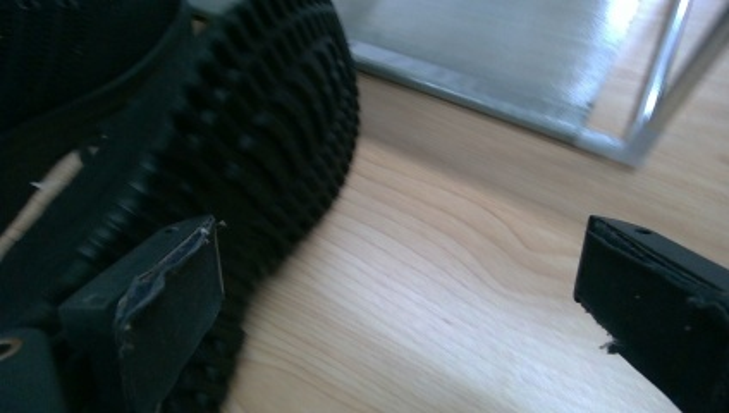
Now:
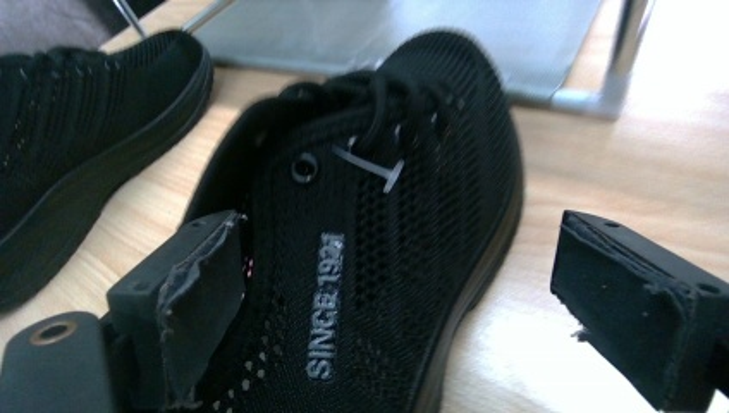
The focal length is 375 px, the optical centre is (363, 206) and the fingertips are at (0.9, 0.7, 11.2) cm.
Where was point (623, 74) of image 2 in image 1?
[657, 130]
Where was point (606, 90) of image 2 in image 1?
[629, 138]
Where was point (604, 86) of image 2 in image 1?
[627, 134]
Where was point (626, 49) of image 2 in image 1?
[670, 107]
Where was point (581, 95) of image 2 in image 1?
[604, 138]
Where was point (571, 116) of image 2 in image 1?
[592, 157]
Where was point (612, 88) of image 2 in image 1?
[641, 140]
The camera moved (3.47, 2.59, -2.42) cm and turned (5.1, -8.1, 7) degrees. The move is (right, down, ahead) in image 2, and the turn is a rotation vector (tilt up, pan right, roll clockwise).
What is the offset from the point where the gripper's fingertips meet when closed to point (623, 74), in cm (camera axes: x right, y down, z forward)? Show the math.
In image 1: (657, 130)
Lens distortion: small
Corrected for the turn = (657, 130) rotated by (-5.1, 8.1, -7) degrees = (735, 114)
Shift in x = 735 - 623 = 112 px
Pixels from centre = 735 - 363 = 372 px
Depth = (focal length * move right - pixels from centre * move ahead) / shift = (375 * 3.47 - 372 * (-2.42)) / 112 = (1301.25 - (-900.24)) / 112 = 2201.49 / 112 = 19.7 cm
Right of the camera = (x - centre x) * depth / focal length = (623 - 363) * 19.7 / 375 = 13.7 cm
Down from the camera = (y - centre y) * depth / focal length = (74 - 206) * 19.7 / 375 = -6.9 cm
Offset = (right, down, depth) - fingertips = (13.7, -6.9, 19.7) - (0.9, 0.7, 11.2) = (12.8, -7.6, 8.5) cm
Between the fingers? no
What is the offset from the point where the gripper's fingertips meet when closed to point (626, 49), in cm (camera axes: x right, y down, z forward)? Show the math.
In image 1: (670, 107)
Lens distortion: small
Corrected for the turn = (670, 107) rotated by (-5.1, 8.1, -7) degrees = (746, 87)
Shift in x = 746 - 626 = 120 px
Pixels from centre = 746 - 363 = 383 px
Depth = (focal length * move right - pixels from centre * move ahead) / shift = (375 * 3.47 - 383 * (-2.42)) / 120 = (1301.25 - (-926.86)) / 120 = 2228.11 / 120 = 18.6 cm
Right of the camera ~ 13.2 cm
Down from the camera ~ -7.9 cm
Offset = (right, down, depth) - fingertips = (13.2, -7.9, 18.6) - (0.9, 0.7, 11.2) = (12.3, -8.6, 7.4) cm
Between the fingers? no
